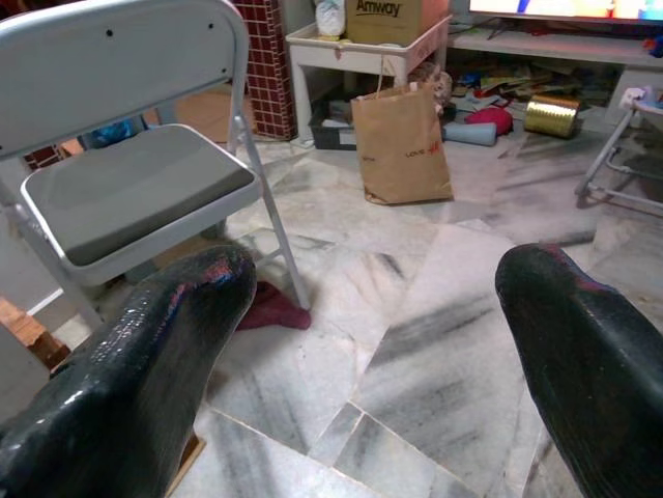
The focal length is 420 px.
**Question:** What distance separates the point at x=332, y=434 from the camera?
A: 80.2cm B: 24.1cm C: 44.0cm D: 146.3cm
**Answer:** A

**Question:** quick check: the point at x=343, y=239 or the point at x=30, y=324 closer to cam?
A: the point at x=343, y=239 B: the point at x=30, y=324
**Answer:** B

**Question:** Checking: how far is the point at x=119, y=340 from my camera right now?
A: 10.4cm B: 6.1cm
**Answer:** B

